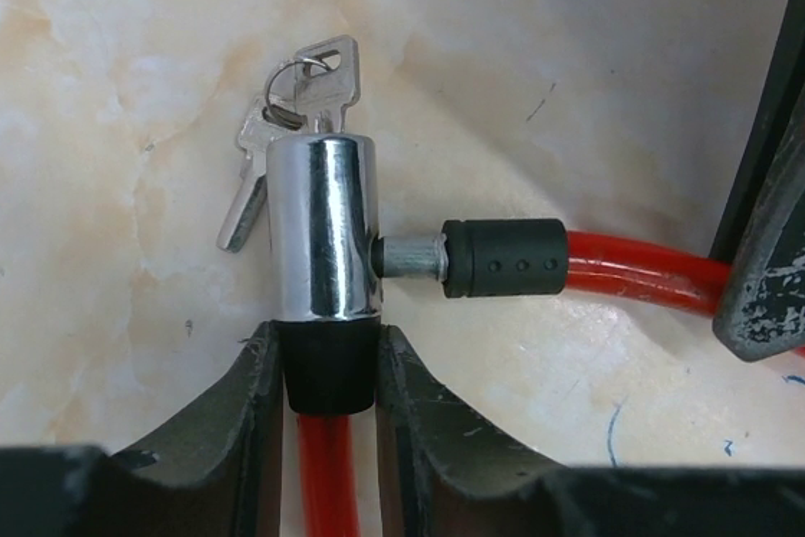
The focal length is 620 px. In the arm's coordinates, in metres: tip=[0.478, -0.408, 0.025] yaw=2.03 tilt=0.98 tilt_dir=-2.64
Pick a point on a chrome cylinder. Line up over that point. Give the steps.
Chrome cylinder: at (321, 163)
Spot straight below the gripper: (333, 341)
Gap right in the picture ≈ -0.001 m
Gap up in the picture ≈ 0.037 m
Picture right, in the arm's axes = (cos(yaw), sin(yaw)) = (cos(2.03), sin(2.03)) = (-0.443, 0.896)
Picture up, in the arm's axes = (-sin(yaw), cos(yaw)) = (-0.896, -0.443)
Move = gap right × picture right + gap up × picture up = -0.001 × (-0.443, 0.896) + 0.037 × (-0.896, -0.443) = (-0.033, -0.017) m
Target = tip + move = (0.478, -0.408) + (-0.033, -0.017) = (0.445, -0.425) m
Length of the move = √((-0.033)² + (-0.017)²) = 0.037 m
Lined up already (within 0.02 m)? 0.037 ≥ 0.02, so no
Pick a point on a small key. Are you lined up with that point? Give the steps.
Small key: at (253, 196)
Spot straight below the gripper: (333, 341)
Gap right in the picture ≈ -0.019 m
Gap up in the picture ≈ 0.035 m
Picture right, in the arm's axes = (cos(yaw), sin(yaw)) = (cos(2.03), sin(2.03)) = (-0.443, 0.896)
Picture up, in the arm's axes = (-sin(yaw), cos(yaw)) = (-0.896, -0.443)
Move = gap right × picture right + gap up × picture up = -0.019 × (-0.443, 0.896) + 0.035 × (-0.896, -0.443) = (-0.023, -0.033) m
Target = tip + move = (0.478, -0.408) + (-0.023, -0.033) = (0.455, -0.441) m
Length of the move = √((-0.023)² + (-0.033)²) = 0.040 m
Lined up (within 0.02 m)? 0.040 ≥ 0.02, so no
